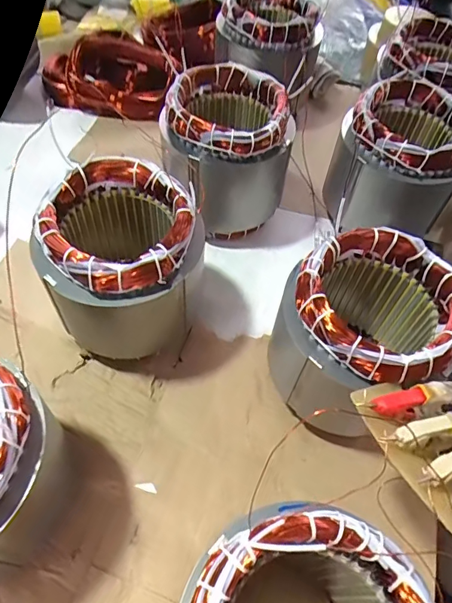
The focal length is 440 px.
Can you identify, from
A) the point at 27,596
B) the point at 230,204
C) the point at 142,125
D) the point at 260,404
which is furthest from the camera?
the point at 142,125

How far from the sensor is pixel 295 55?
0.63 m

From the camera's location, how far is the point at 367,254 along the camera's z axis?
1.327 feet

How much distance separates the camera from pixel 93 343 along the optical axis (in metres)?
0.44

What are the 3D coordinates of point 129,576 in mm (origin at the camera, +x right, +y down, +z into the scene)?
(-82, 232, 373)

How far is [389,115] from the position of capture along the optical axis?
0.56m

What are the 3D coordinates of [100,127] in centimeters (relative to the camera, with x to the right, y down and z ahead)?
(-21.3, -29.5, 74.8)

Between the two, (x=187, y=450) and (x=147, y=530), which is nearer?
(x=147, y=530)

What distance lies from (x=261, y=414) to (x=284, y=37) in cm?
51.7

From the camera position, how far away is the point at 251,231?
0.58 meters

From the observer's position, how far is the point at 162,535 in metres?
0.39

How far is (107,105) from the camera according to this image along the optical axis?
720 mm

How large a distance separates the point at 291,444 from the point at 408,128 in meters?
0.45

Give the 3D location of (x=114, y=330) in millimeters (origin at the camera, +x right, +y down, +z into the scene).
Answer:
(-102, 27, 404)

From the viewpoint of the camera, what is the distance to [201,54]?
2.743 feet

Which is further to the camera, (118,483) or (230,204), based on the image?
(230,204)

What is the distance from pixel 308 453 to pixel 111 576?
8.23 inches

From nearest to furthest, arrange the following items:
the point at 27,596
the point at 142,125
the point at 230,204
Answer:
the point at 27,596
the point at 230,204
the point at 142,125

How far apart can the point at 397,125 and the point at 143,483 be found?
0.53 m

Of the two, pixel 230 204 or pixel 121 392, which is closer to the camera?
pixel 121 392

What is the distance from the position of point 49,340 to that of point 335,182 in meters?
0.40

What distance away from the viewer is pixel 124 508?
400 millimetres

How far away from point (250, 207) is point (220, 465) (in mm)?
302
